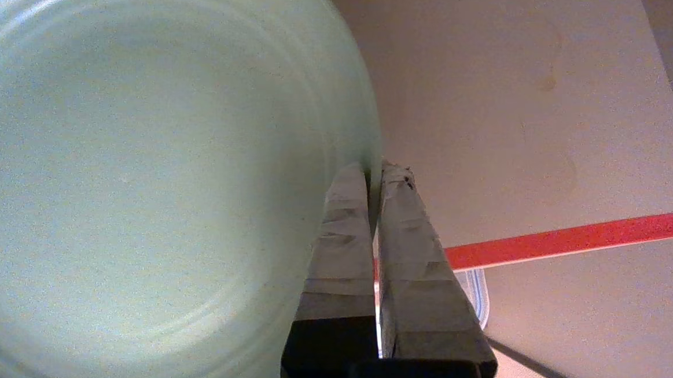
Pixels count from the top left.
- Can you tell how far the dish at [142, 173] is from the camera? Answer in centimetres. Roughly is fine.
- That's 15 cm.
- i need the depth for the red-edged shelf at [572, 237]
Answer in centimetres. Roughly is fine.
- 15 cm or so.
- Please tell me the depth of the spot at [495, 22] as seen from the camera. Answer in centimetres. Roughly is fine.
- 16 cm, roughly.
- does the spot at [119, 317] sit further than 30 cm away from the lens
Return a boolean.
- false
